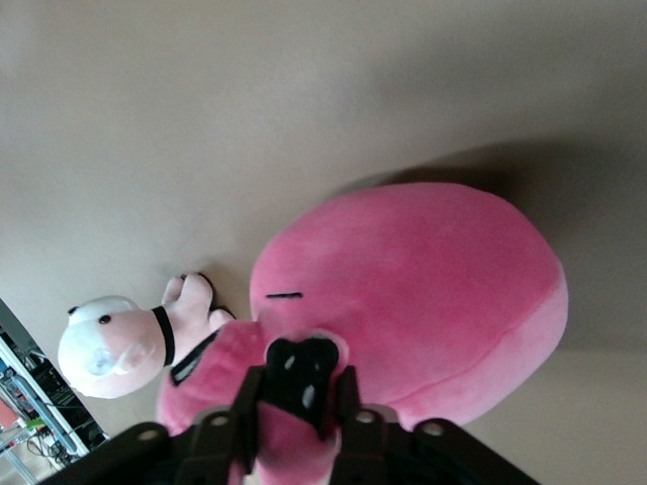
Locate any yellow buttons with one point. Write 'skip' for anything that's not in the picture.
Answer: skip
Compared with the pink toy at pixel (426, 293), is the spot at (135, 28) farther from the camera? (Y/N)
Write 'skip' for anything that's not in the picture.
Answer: Y
